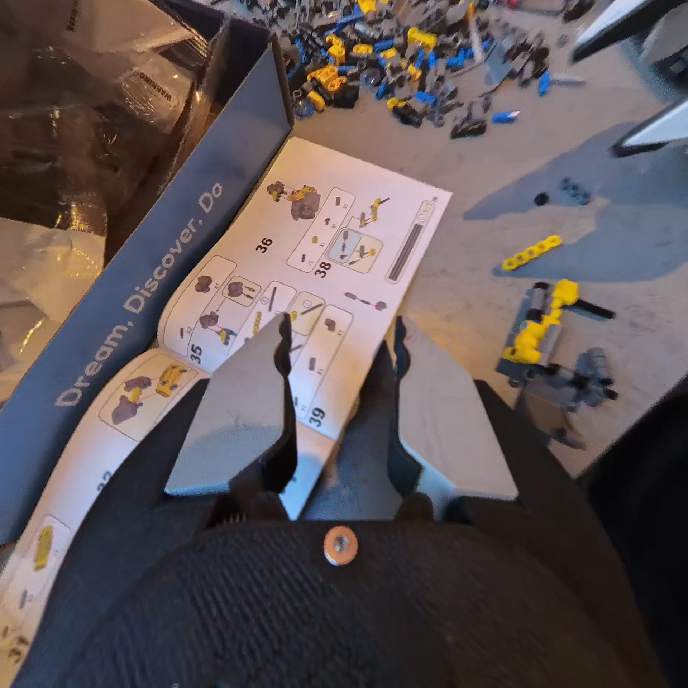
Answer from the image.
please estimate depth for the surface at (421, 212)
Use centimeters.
I'd say 19.8 cm.
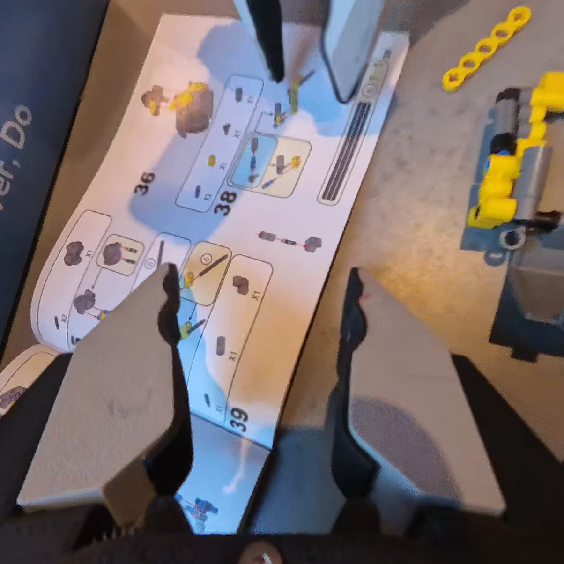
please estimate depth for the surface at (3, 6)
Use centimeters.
I'd say 15.8 cm.
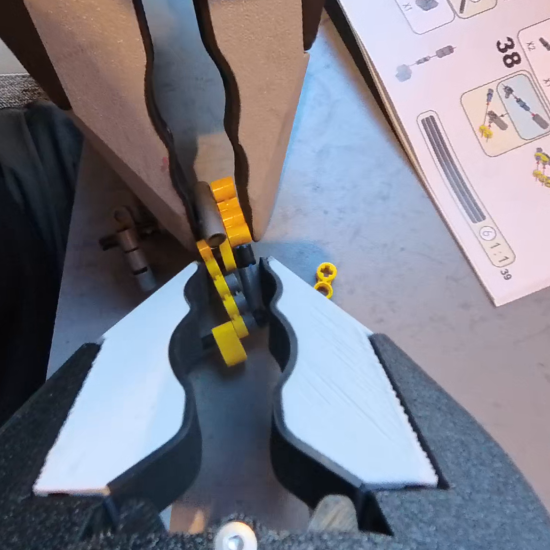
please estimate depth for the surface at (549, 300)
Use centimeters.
I'd say 15.2 cm.
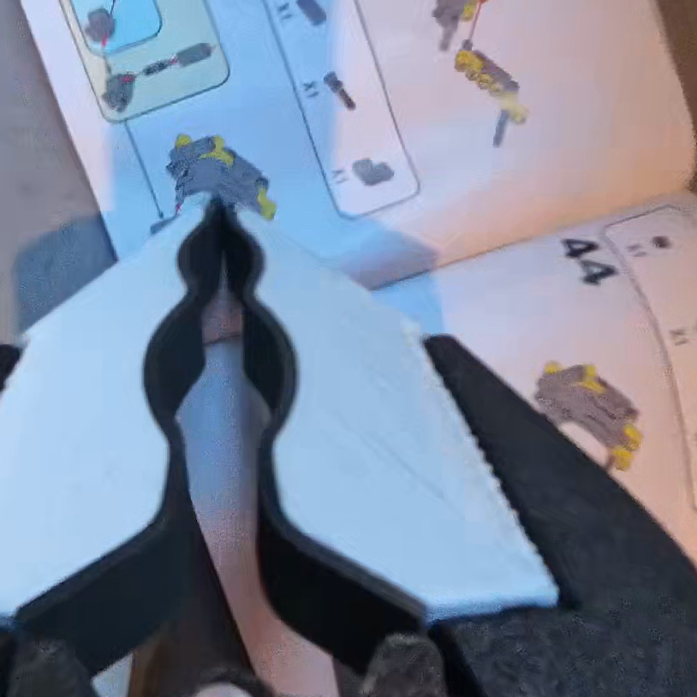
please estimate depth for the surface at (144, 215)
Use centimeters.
I'd say 14.5 cm.
